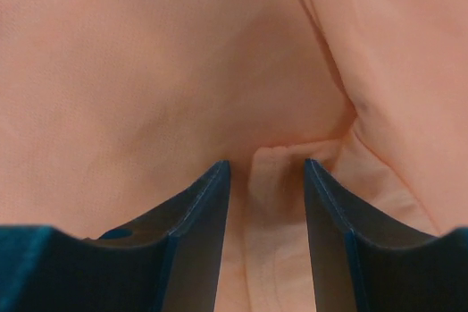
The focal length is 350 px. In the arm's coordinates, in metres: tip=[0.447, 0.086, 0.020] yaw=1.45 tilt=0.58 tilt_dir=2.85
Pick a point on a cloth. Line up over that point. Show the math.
Cloth: pixel (278, 163)
Spot straight below the gripper: (264, 162)
Error right in the image ~ 0.006 m
Error up in the image ~ 0.000 m
Image right, in the arm's axes = (cos(yaw), sin(yaw)) = (cos(1.45), sin(1.45)) = (0.121, 0.993)
Image up, in the arm's axes = (-sin(yaw), cos(yaw)) = (-0.993, 0.121)
Move = error right * image right + error up * image up = 0.006 * (0.121, 0.993) + 0.000 * (-0.993, 0.121) = (0.001, 0.006) m
Goal = tip + move = (0.447, 0.086) + (0.001, 0.006) = (0.448, 0.092) m
Distance to move = sqrt(0.001**2 + 0.006**2) = 0.006 m
Already lined up (within 0.02 m)? 0.006 < 0.02, so yes
